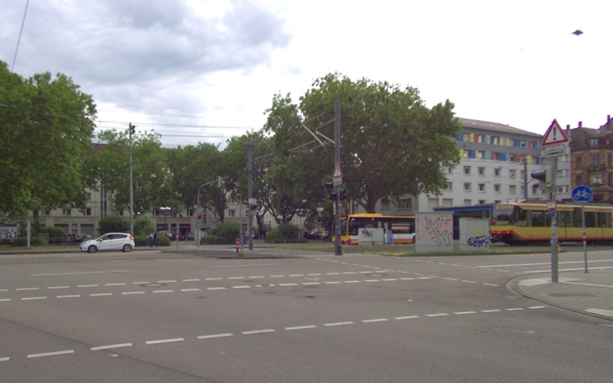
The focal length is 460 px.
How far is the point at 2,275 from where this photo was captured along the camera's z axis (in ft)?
46.7

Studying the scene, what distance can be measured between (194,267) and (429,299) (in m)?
10.0

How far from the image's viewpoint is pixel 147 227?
48825mm

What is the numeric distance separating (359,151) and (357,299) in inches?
1924

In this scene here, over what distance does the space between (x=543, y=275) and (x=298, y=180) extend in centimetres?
3914

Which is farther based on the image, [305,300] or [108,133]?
[108,133]

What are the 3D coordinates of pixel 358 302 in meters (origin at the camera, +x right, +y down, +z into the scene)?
(1.08, 2.31, 9.79)

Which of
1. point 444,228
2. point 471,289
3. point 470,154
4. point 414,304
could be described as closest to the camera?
point 414,304

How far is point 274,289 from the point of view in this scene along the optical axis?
11.5 metres

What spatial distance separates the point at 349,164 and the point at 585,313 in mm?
44616

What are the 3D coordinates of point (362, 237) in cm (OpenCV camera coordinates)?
(443, 363, 3745)

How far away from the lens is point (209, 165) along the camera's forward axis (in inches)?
2959

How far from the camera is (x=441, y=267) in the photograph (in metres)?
19.3

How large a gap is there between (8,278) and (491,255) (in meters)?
22.7

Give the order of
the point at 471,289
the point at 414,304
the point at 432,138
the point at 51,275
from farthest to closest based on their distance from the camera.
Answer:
the point at 432,138 → the point at 51,275 → the point at 471,289 → the point at 414,304

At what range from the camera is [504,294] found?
470 inches

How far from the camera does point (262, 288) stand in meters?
11.9

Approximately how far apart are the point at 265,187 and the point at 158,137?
65.1 feet

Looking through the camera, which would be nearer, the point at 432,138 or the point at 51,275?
the point at 51,275

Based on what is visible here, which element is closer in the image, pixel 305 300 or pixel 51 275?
pixel 305 300

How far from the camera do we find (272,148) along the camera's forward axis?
2846 inches

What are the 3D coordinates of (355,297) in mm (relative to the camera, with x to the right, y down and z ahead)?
(1080, 2326, 10315)

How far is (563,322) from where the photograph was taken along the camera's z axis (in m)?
8.44
